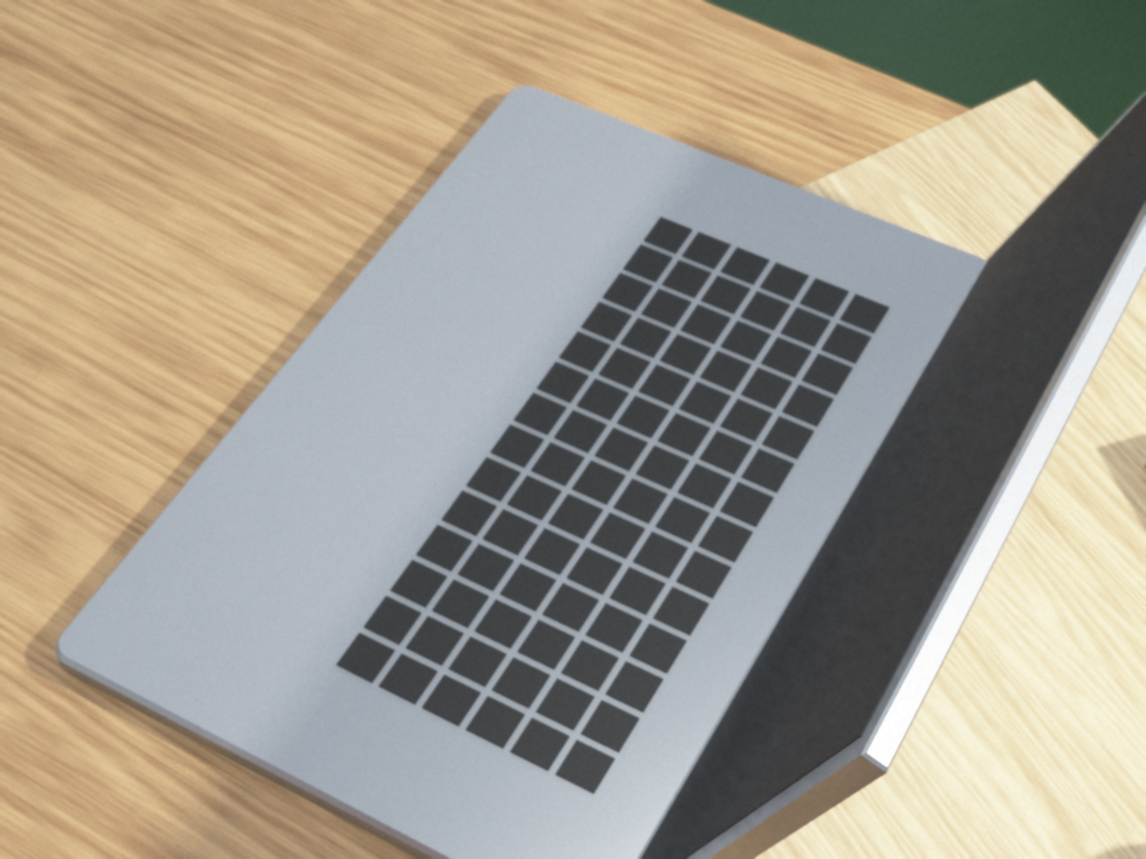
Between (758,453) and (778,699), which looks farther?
(758,453)

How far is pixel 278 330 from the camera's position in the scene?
872mm

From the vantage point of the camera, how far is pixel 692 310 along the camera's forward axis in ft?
2.813

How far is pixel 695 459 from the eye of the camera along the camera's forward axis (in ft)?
2.655

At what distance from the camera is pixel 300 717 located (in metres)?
0.740

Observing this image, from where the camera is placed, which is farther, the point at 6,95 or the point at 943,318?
the point at 6,95

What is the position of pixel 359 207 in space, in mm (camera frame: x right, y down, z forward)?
(-98, -102, 916)

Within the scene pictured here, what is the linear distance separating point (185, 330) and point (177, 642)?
0.169 meters

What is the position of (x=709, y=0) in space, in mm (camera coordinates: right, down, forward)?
(156, -492, 2282)

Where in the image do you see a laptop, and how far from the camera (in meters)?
[617,497], 0.798 meters

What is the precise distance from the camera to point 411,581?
0.774 m

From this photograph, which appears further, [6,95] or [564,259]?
[6,95]

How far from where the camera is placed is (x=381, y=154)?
937 millimetres

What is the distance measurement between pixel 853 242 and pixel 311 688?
0.315m

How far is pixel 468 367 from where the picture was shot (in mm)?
840

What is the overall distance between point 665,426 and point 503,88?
0.229 m

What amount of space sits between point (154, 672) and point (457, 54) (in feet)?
1.215

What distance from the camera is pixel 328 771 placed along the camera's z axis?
72.6 centimetres
